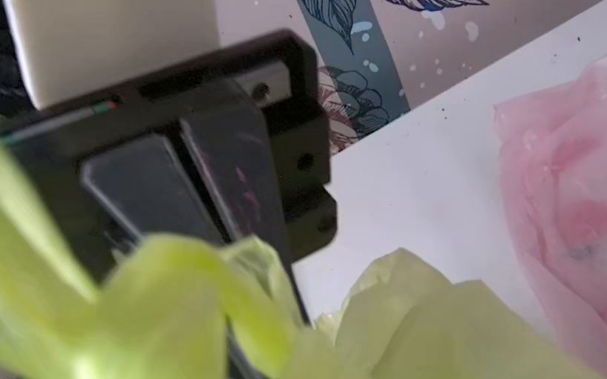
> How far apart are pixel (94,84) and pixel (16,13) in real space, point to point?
About 23 mm, straight-line.
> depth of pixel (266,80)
About 157 mm.
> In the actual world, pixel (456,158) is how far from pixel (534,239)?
157 mm or so.
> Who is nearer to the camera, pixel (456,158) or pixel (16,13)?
The nearer one is pixel (16,13).
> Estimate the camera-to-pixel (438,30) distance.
I'd say 707 mm.
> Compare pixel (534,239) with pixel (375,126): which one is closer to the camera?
Going with pixel (534,239).
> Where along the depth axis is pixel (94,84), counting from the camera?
About 137 mm.
